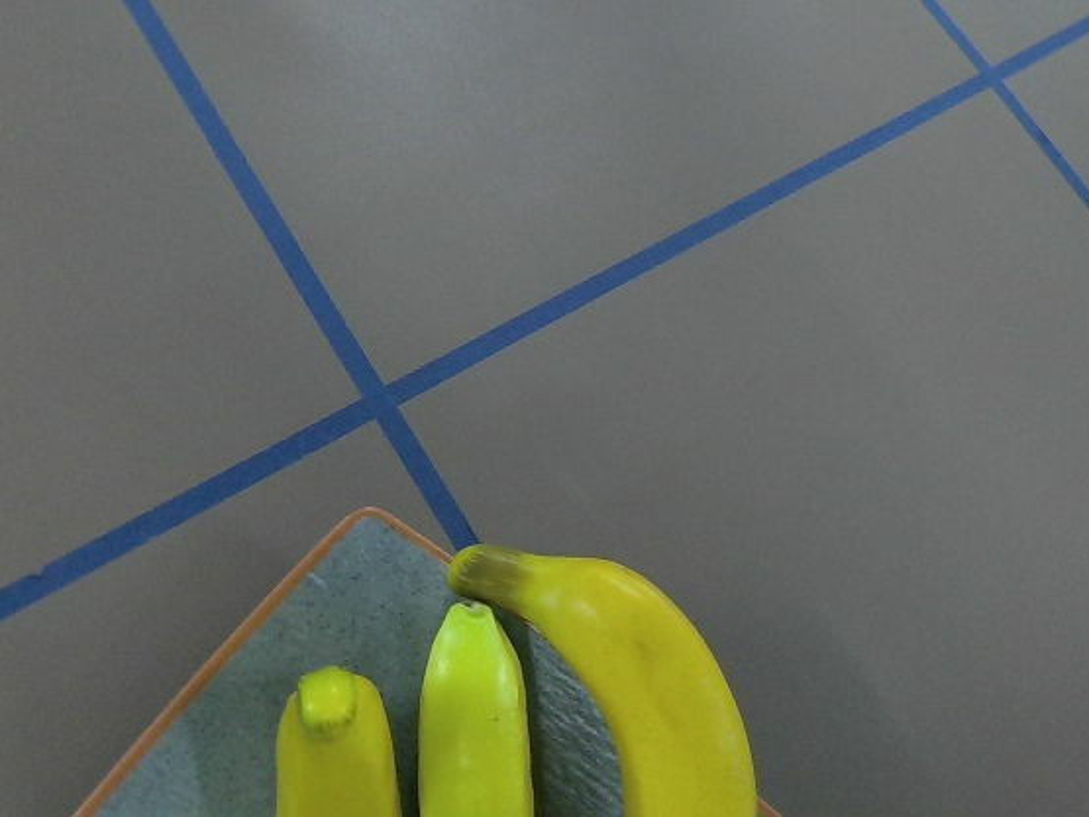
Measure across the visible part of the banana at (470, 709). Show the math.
True size ≈ 3.1 cm
Edges: (420, 709), (524, 709)
Apparent size = 524 − 420 = 104 px
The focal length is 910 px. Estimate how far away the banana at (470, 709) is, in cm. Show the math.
Depth = focal length × true size ÷ apparent size = 910 × 3.1 ÷ 104 = 27.1 cm
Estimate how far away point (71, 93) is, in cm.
38.6
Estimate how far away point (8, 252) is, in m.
0.356
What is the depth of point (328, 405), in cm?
36.8
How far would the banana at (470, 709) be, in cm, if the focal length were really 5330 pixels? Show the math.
Depth = focal length × true size ÷ apparent size = 5330 × 3.1 ÷ 104 = 158.9 cm
